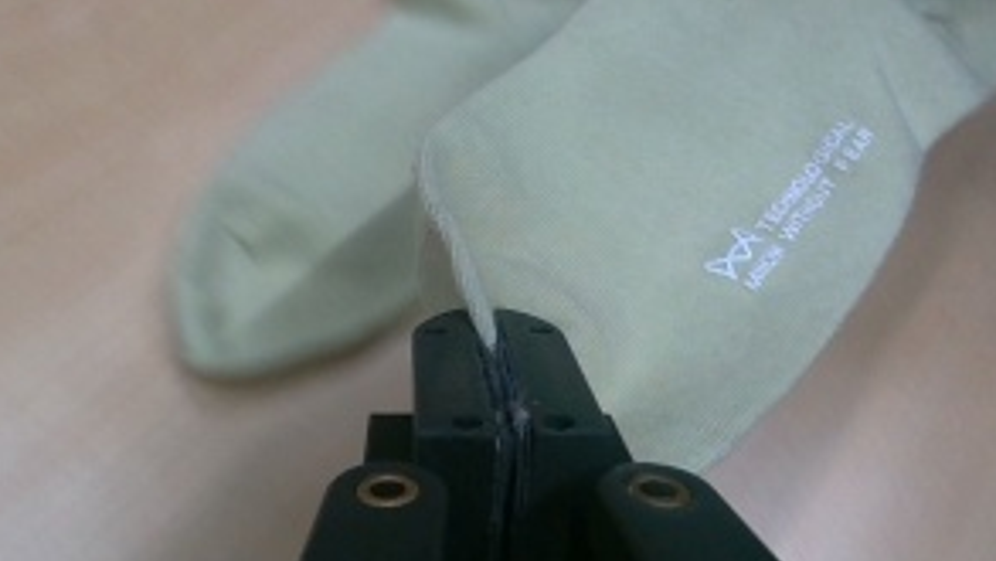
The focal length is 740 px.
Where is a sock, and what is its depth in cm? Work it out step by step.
Location: (667, 181)
Edge pixels: (570, 21), (883, 256)
Span in the image = √((883 − 570)² + (256 − 21)²) = 391 px
Real span ≈ 7.3 cm
Depth = focal length × real span ÷ span in the image = 740 × 7.3 ÷ 391 = 13.8 cm
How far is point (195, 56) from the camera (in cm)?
23.4
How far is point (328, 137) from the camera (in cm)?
22.5
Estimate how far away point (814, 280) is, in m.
0.12
